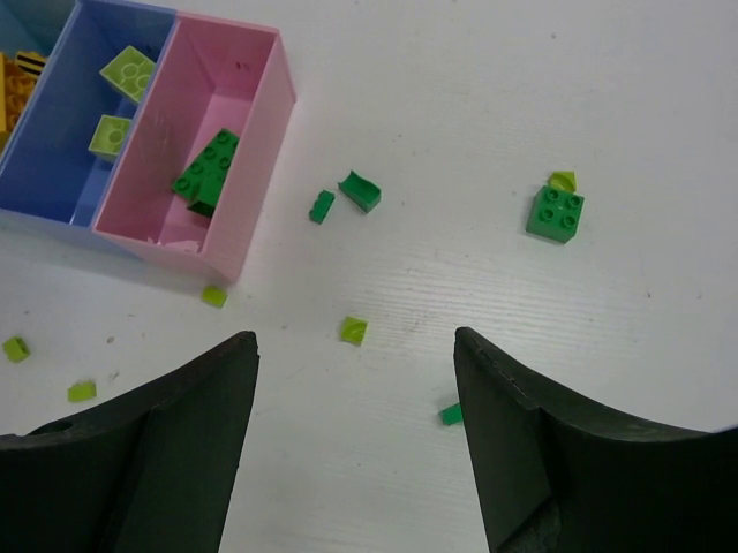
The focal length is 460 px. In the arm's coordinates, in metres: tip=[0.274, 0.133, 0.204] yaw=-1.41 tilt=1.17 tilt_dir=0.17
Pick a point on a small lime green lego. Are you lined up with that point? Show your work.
Small lime green lego: pixel (16, 350)
Where the gripper would land if it went straight down: (372, 382)
Gap right in the image ≈ -0.259 m
Gap up in the image ≈ 0.024 m
Image right, in the arm's axes = (cos(yaw), sin(yaw)) = (cos(-1.41), sin(-1.41)) = (0.160, -0.987)
Image up, in the arm's axes = (-sin(yaw), cos(yaw)) = (0.987, 0.160)
Move = gap right × image right + gap up × image up = -0.259 × (0.160, -0.987) + 0.024 × (0.987, 0.160) = (-0.018, 0.259) m
New position = tip + move = (0.274, 0.133) + (-0.018, 0.259) = (0.256, 0.392) m
Length of the move = √((-0.018)² + 0.259²) = 0.260 m
Lined up (within 0.02 m)? 0.260 ≥ 0.02, so no
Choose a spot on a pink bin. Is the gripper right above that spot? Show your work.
Pink bin: pixel (221, 77)
Where the gripper would land if it went straight down: (372, 382)
Gap right in the image ≈ -0.117 m
Gap up in the image ≈ 0.238 m
Image right, in the arm's axes = (cos(yaw), sin(yaw)) = (cos(-1.41), sin(-1.41)) = (0.160, -0.987)
Image up, in the arm's axes = (-sin(yaw), cos(yaw)) = (0.987, 0.160)
Move = gap right × image right + gap up × image up = -0.117 × (0.160, -0.987) + 0.238 × (0.987, 0.160) = (0.216, 0.154) m
New position = tip + move = (0.274, 0.133) + (0.216, 0.154) = (0.490, 0.287) m
Length of the move = √(0.216² + 0.154²) = 0.265 m
Lined up (within 0.02 m)? 0.265 ≥ 0.02, so no
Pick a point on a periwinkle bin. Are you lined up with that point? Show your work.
Periwinkle bin: pixel (54, 181)
Where the gripper would land if it went straight down: (372, 382)
Gap right in the image ≈ -0.230 m
Gap up in the image ≈ 0.143 m
Image right, in the arm's axes = (cos(yaw), sin(yaw)) = (cos(-1.41), sin(-1.41)) = (0.160, -0.987)
Image up, in the arm's axes = (-sin(yaw), cos(yaw)) = (0.987, 0.160)
Move = gap right × image right + gap up × image up = -0.230 × (0.160, -0.987) + 0.143 × (0.987, 0.160) = (0.104, 0.250) m
New position = tip + move = (0.274, 0.133) + (0.104, 0.250) = (0.378, 0.383) m
Length of the move = √(0.104² + 0.250²) = 0.271 m
Lined up (within 0.02 m)? 0.271 ≥ 0.02, so no
